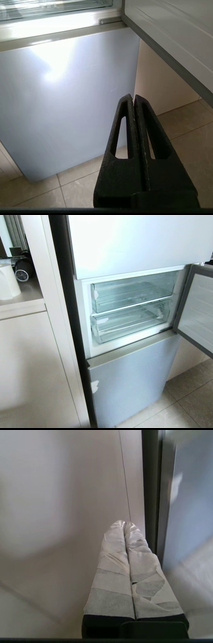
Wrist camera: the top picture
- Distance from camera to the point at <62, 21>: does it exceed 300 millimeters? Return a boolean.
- True
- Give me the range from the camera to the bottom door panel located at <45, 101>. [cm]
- About 73 centimeters.
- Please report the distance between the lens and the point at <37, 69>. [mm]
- About 638 millimeters.
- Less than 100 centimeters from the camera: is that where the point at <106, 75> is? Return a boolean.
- True
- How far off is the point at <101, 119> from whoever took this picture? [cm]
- About 92 centimeters.
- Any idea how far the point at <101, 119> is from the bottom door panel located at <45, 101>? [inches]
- About 12 inches.
